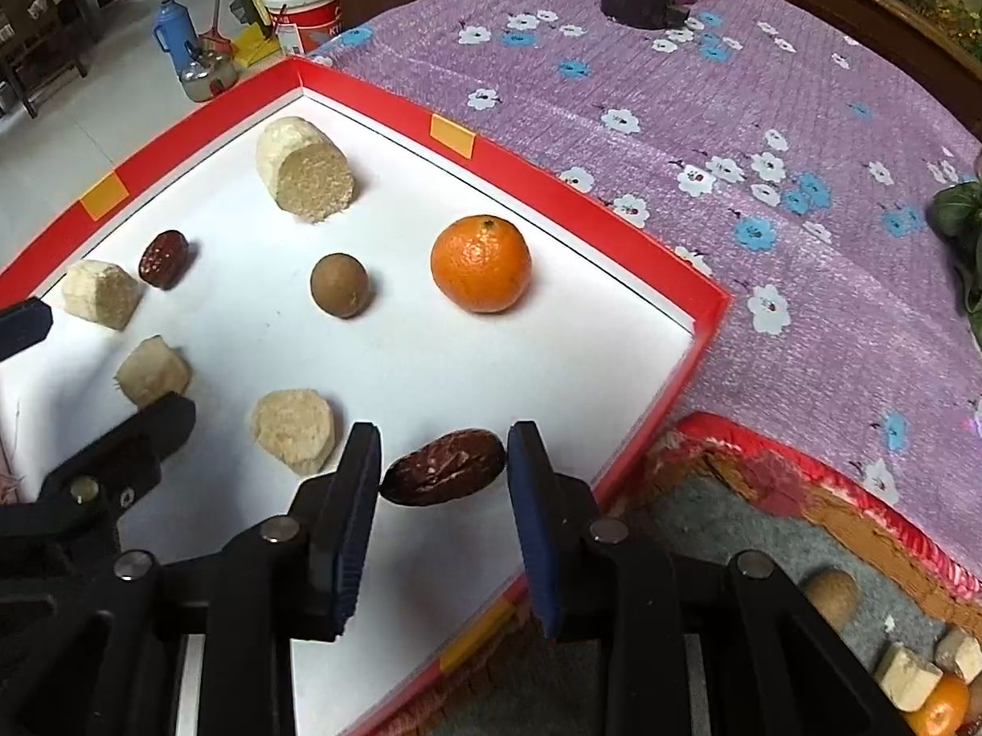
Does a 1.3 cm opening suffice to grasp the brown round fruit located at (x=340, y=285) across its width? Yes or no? no
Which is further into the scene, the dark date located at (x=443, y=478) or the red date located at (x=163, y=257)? The red date is further away.
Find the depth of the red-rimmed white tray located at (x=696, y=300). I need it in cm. 16.2 cm.
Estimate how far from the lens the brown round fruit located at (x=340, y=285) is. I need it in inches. The brown round fruit located at (x=340, y=285) sits about 6.6 in away.
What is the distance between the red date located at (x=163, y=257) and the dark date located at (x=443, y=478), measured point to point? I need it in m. Close to 0.155 m.
